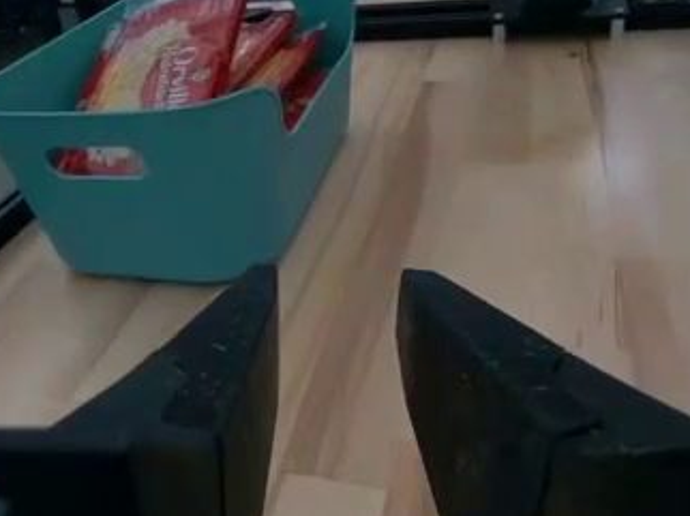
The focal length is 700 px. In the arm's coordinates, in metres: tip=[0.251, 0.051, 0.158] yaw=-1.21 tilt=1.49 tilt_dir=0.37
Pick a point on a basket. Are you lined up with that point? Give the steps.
Basket: at (183, 221)
Where the gripper would land if lowered vertically: below the image
Offset right in the image ≈ -0.080 m
Offset up in the image ≈ 0.241 m
Image right, in the arm's axes = (cos(yaw), sin(yaw)) = (cos(-1.21), sin(-1.21)) = (0.353, -0.936)
Image up, in the arm's axes = (-sin(yaw), cos(yaw)) = (0.936, 0.353)
Move = offset right * image right + offset up * image up = -0.080 * (0.353, -0.936) + 0.241 * (0.936, 0.353) = (0.197, 0.160) m
Target = tip + move = (0.251, 0.051) + (0.197, 0.160) = (0.448, 0.211) m
Distance to move = sqrt(0.197^2 + 0.160^2) = 0.254 m
Lined up (within 0.02 m)? 0.254 >= 0.02, so no
